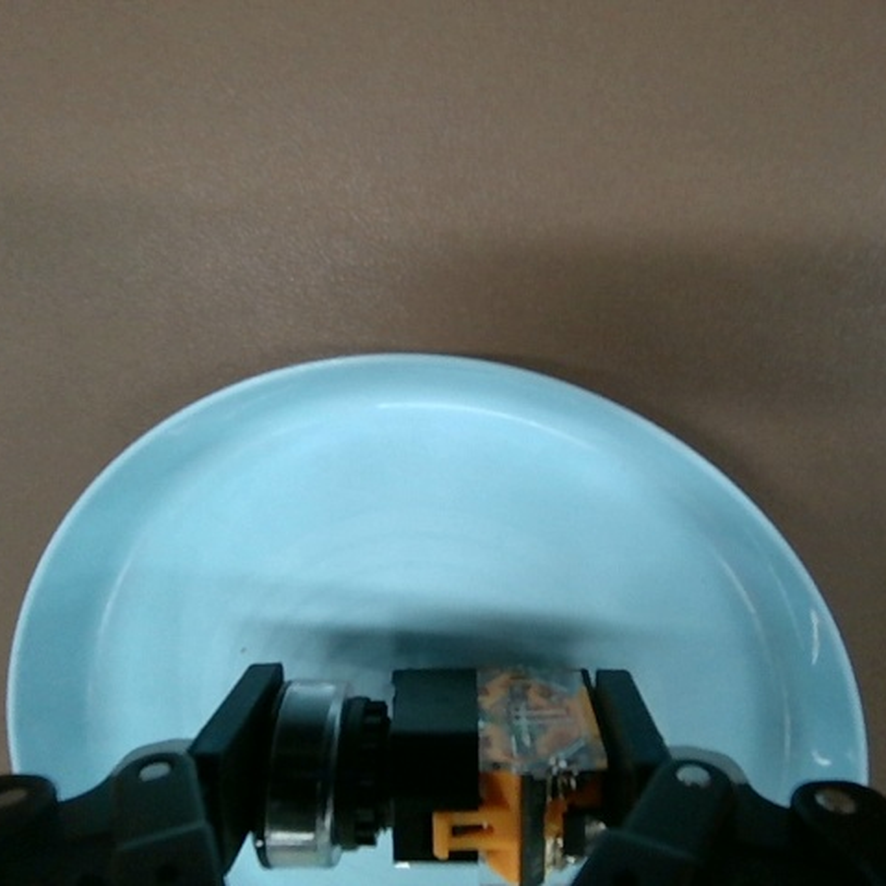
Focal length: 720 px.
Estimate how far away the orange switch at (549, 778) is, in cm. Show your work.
Actual size ~ 2.3 cm
Endpoints: (478, 756), (598, 794)
Apparent size = sqrt((598 - 478)**2 + (794 - 756)**2) = 126 px
Depth = focal length * actual size / apparent size = 720 * 2.3 / 126 = 13.1 cm
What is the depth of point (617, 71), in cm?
13.6
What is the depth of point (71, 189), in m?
0.151
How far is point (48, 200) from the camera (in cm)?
15.2
